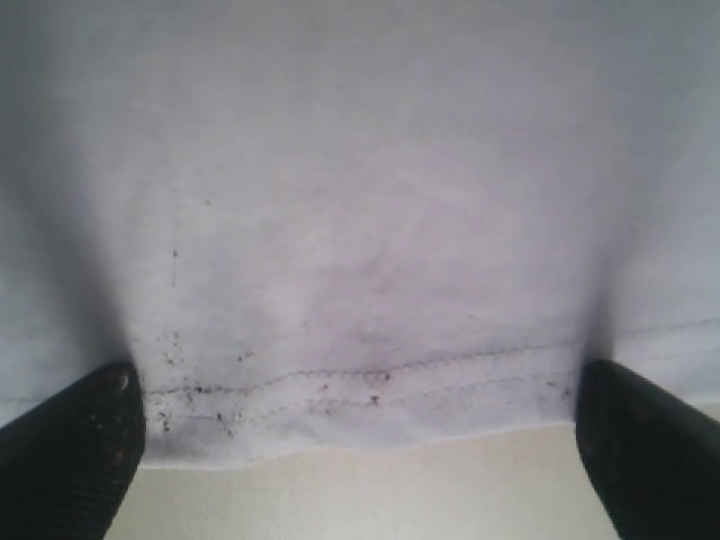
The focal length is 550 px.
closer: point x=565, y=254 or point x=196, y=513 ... Point x=565, y=254.
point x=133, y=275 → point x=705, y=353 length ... 121 millimetres.
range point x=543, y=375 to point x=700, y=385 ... 34 millimetres.
